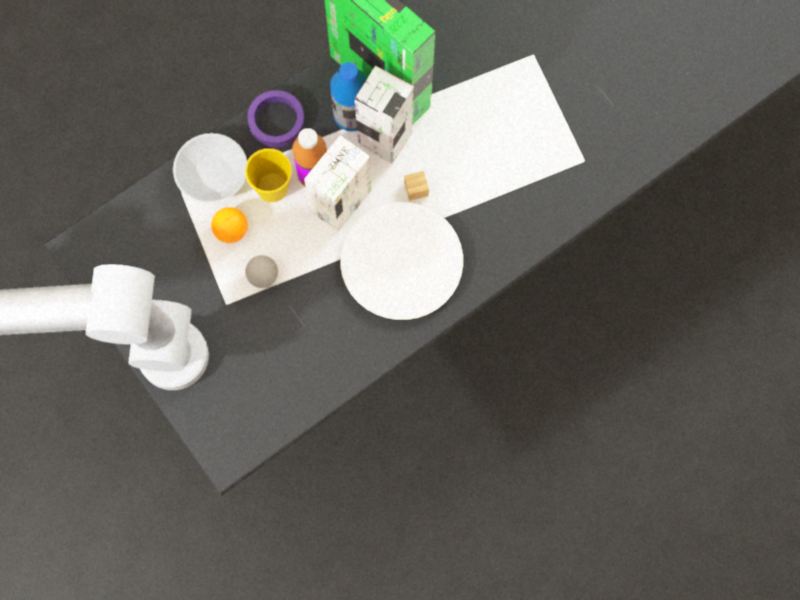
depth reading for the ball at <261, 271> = 7.8 feet.
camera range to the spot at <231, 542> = 9.7 feet.
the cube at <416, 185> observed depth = 8.0 feet.
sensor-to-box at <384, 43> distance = 7.4 feet.
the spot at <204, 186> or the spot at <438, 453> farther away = The spot at <438, 453>.
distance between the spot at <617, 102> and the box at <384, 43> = 1.6 feet.
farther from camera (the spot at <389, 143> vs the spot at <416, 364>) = The spot at <416, 364>.
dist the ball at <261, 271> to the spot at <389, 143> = 1.0 feet.
